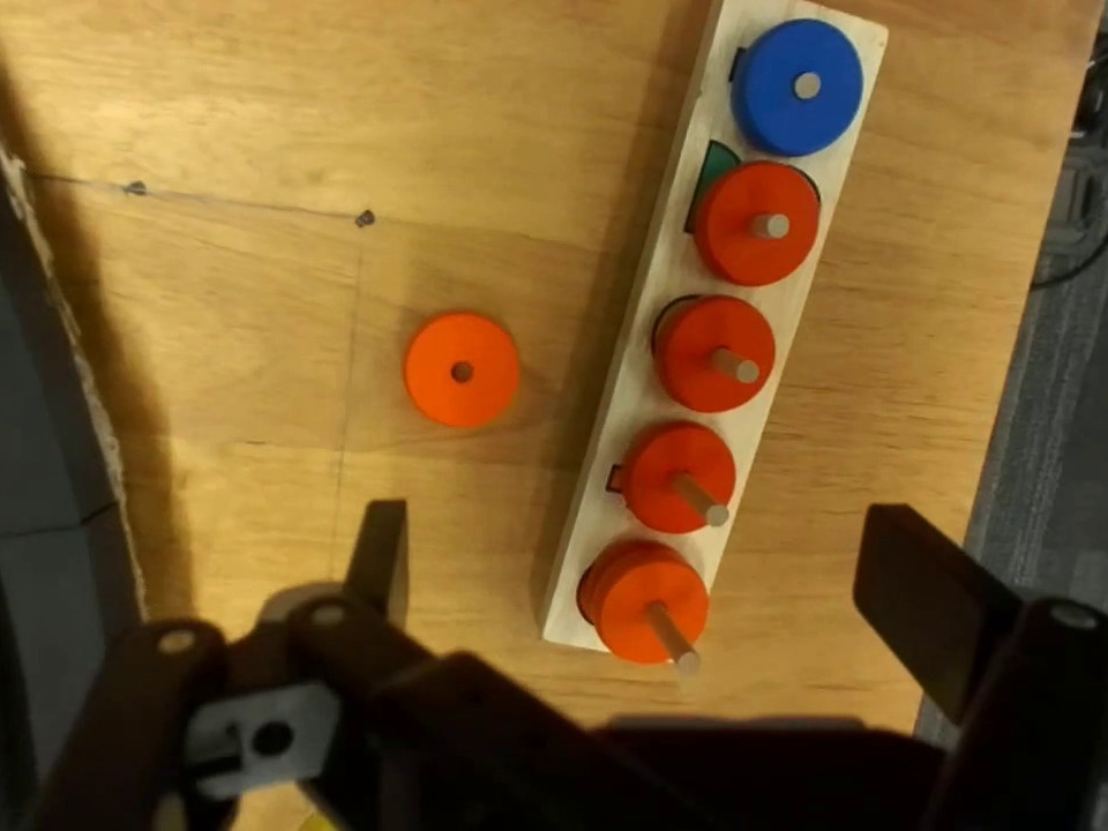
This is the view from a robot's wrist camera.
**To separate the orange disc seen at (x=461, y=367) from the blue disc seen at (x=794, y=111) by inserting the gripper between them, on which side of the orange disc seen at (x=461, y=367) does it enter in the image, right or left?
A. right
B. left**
A. right

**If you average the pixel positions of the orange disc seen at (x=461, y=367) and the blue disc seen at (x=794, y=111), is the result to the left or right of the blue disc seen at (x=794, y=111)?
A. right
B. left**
B. left

